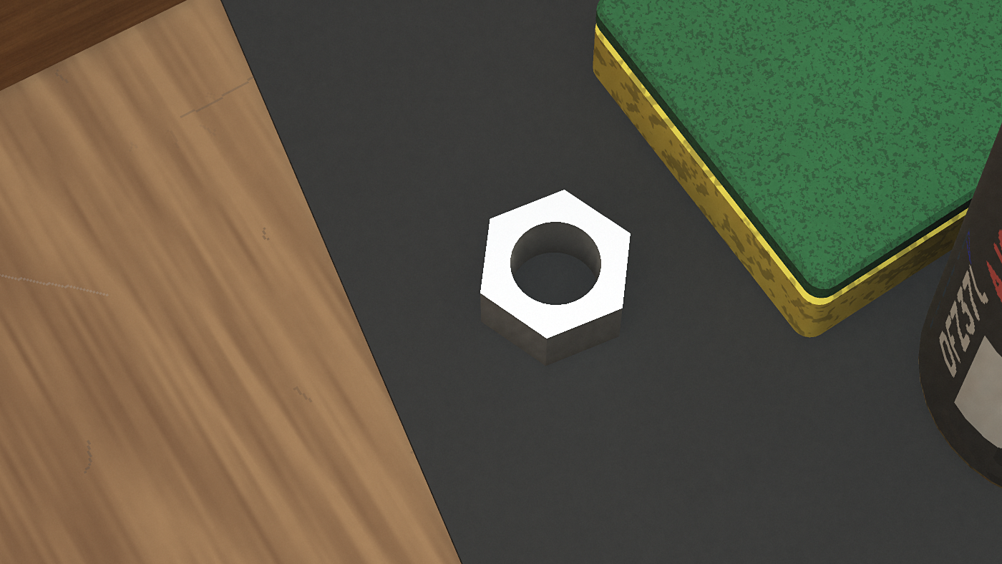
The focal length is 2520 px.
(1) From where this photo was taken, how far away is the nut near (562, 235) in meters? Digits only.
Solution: 0.464
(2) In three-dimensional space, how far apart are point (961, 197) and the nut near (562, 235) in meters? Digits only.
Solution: 0.073
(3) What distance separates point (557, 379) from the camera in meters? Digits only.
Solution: 0.461
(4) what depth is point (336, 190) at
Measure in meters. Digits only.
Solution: 0.477
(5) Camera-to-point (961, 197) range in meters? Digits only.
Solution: 0.448
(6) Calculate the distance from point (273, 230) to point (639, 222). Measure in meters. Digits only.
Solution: 0.069
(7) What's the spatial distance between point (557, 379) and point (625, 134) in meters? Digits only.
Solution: 0.052
